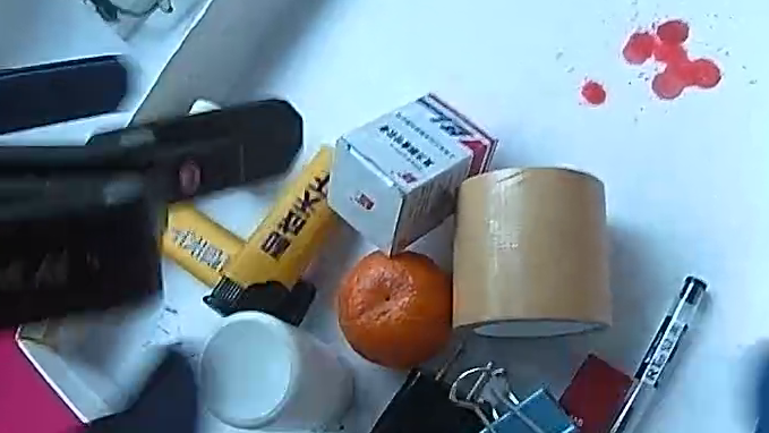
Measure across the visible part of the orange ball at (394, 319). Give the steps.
Real size ~ 3.7 cm
Edge pixels: (394, 255), (394, 368)
Size in the image = 368 - 255 = 113 px
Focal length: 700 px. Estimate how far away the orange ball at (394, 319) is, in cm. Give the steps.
Distance from the camera = focal length * real size / size in the image = 700 * 3.7 / 113 = 22.9 cm
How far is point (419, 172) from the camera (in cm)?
21.1
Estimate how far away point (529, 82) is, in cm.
27.6
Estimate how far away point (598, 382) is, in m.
0.21
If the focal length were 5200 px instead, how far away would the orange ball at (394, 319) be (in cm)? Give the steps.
Distance from the camera = focal length * real size / size in the image = 5200 * 3.7 / 113 = 170.3 cm
